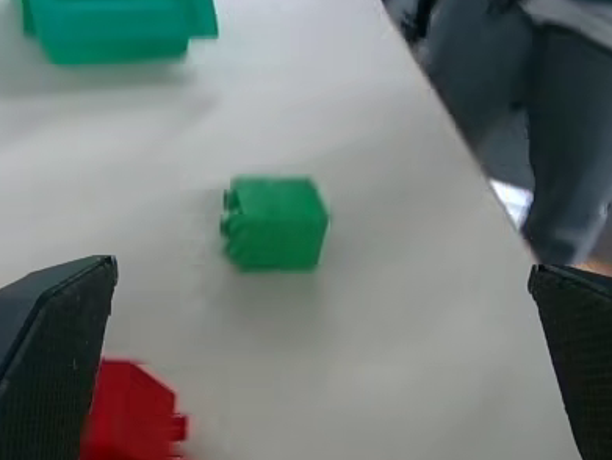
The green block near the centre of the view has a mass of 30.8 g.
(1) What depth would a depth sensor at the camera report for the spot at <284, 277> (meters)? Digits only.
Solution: 0.280
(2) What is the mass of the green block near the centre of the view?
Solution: 30.8 g
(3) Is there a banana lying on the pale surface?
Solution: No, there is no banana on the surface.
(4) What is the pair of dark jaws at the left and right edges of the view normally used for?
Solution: Gripping and holding objects
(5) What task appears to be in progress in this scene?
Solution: Picking up small toy blocks
